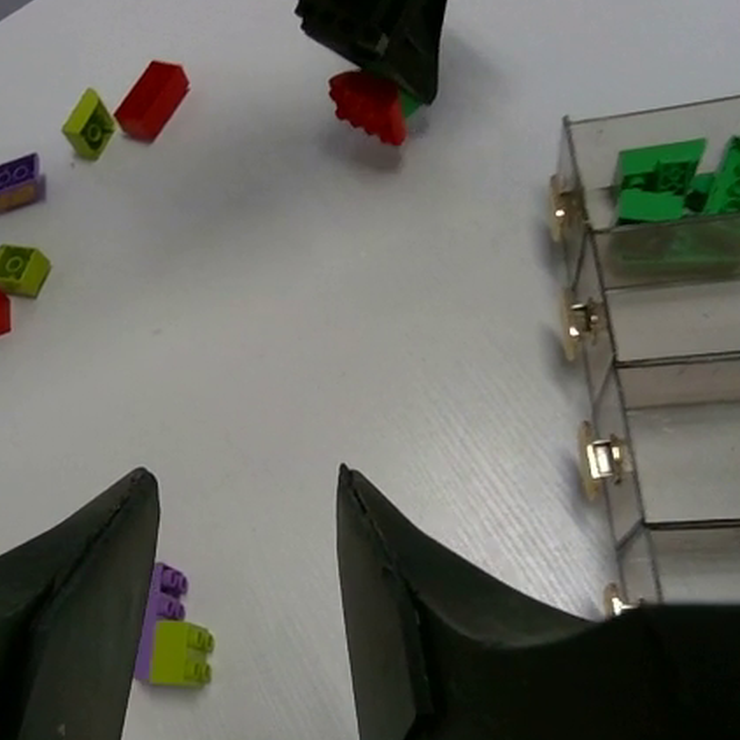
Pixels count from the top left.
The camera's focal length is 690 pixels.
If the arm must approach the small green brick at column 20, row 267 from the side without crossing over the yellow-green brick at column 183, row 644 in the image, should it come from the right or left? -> left
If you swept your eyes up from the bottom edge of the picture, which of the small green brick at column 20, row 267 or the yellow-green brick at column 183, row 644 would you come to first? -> the yellow-green brick
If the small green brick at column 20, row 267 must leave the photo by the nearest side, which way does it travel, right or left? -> left
